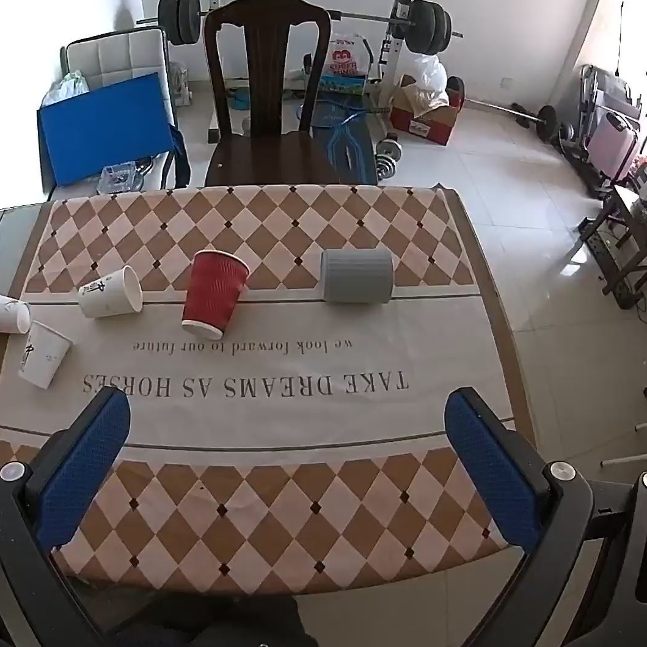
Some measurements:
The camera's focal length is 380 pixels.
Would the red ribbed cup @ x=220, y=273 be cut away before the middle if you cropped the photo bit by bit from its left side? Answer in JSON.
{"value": "yes"}
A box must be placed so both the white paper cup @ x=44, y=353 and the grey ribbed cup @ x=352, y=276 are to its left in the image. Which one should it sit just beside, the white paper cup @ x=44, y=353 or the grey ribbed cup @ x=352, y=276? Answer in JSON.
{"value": "the grey ribbed cup"}
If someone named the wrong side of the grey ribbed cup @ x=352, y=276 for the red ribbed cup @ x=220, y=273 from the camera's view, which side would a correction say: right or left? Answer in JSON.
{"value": "left"}
